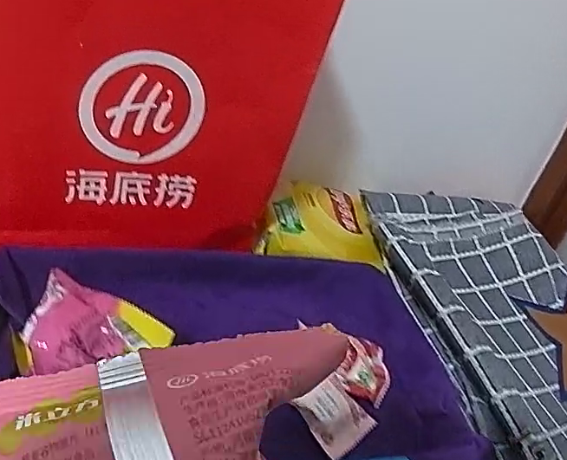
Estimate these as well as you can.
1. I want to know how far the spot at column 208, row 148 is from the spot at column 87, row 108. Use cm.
about 9.2 cm
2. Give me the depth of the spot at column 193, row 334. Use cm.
about 39.4 cm
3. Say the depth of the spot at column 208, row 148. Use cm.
about 38.4 cm
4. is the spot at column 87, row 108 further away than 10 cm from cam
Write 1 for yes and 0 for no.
1
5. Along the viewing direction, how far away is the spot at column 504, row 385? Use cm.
about 38.9 cm
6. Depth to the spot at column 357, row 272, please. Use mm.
about 482 mm
